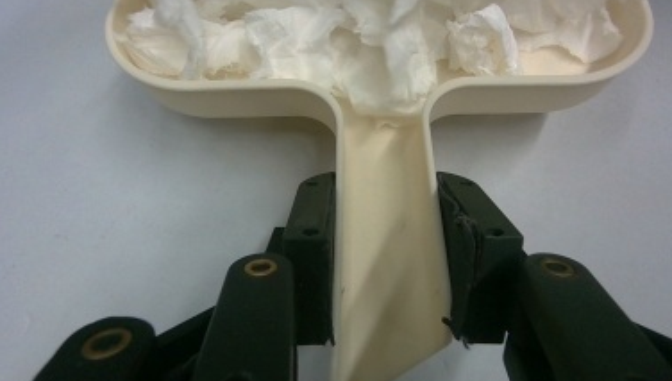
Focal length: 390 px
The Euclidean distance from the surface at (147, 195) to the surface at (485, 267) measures 0.120m.
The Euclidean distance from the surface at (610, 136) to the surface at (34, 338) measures 0.213m.
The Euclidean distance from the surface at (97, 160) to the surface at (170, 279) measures 0.058m.
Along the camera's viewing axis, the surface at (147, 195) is 0.142m out.
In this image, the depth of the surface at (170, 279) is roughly 0.128m.
